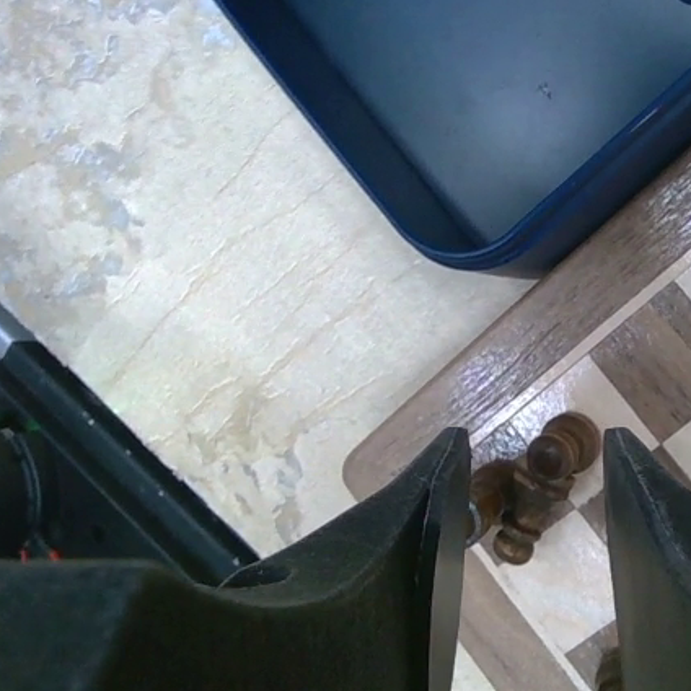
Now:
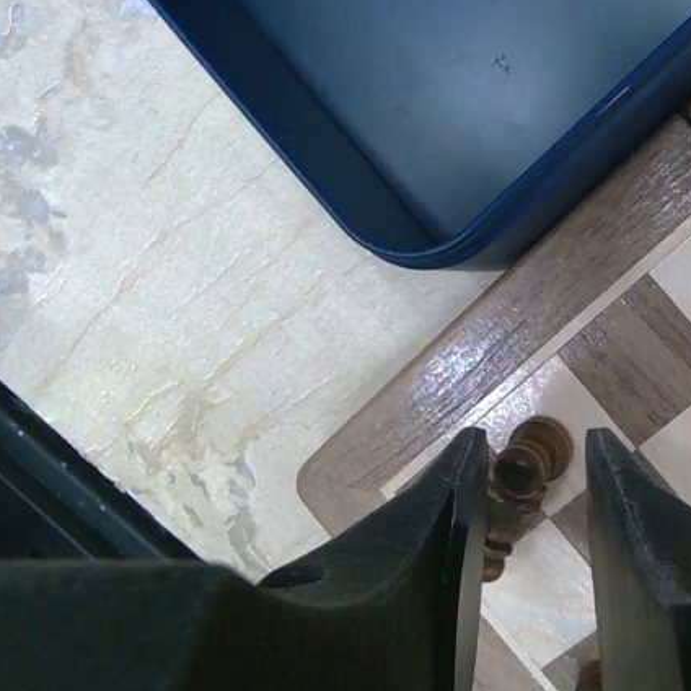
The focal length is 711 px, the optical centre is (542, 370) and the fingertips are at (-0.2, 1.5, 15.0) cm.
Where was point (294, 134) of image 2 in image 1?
[354, 147]
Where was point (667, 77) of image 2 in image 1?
out of view
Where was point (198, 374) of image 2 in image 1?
[254, 370]
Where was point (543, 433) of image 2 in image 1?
[573, 426]
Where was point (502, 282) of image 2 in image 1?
[538, 289]
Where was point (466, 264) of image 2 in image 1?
[507, 268]
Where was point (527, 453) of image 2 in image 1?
[558, 442]
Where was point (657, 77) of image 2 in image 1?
[684, 100]
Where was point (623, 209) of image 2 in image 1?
[652, 222]
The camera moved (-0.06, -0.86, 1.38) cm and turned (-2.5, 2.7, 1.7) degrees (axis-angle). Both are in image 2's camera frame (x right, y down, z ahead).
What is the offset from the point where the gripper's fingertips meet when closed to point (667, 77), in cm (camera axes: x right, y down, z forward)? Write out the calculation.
Same point in image 1: out of view, so can't triangulate
Estimated depth ≈ 13.9 cm
Right of the camera = (x − centre x) × depth / focal length = (667 − 542) × 13.9 / 711 = 2.4 cm
Down from the camera = (y − centre y) × depth / focal length = (77 − 370) × 13.9 / 711 = -5.7 cm
Offset = (right, down, depth) − fingertips = (2.4, -5.7, 13.9) − (-0.2, 1.5, 15.0) = (2.6, -7.2, -1.1) cm
Between the fingers? no
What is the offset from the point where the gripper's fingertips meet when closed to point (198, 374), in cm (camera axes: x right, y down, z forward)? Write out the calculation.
Same point in image 1: (254, 370)
Lens distortion: small
Without the rotation = (254, 370) rotated by (2.5, -2.7, -1.7) degrees = (214, 348)
Shift in y = 348 − 374 = -26 px
Pixels from centre = 348 − 370 = -22 px
Depth = (focal length × move down − pixels from centre × move ahead) / shift = (711 × (-0.86) − (-22) × 1.38) / (-26) = (-611.46 − (-30.36)) / (-26) = -581.1 / (-26) = 22.4 cm
Right of the camera = (x − centre x) × depth / focal length = (198 − 542) × 22.4 / 711 = -10.8 cm
Down from the camera = (y − centre y) × depth / focal length = (374 − 370) × 22.4 / 711 = 0.1 cm
Offset = (right, down, depth) − fingertips = (-10.8, 0.1, 22.4) − (-0.2, 1.5, 15.0) = (-10.6, -1.4, 7.4) cm
Between the fingers? no
